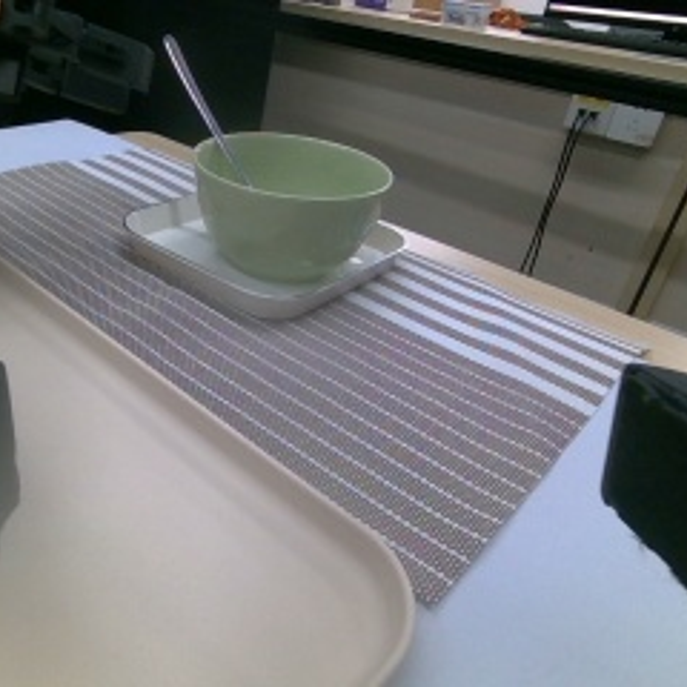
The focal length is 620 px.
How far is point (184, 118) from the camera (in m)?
1.285
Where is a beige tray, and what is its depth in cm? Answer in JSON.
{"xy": [181, 573], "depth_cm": 20.0}
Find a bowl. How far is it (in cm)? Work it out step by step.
Position in the image: (290, 221)
Edge pixels: (201, 206), (379, 206)
Size in pixels = 379 - 201 = 178 px
Actual size ≈ 10.0 cm
Depth = focal length · actual size / size in pixels = 620 · 10.0 / 178 = 34.8 cm
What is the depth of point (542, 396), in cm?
31.1
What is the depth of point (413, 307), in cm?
37.6
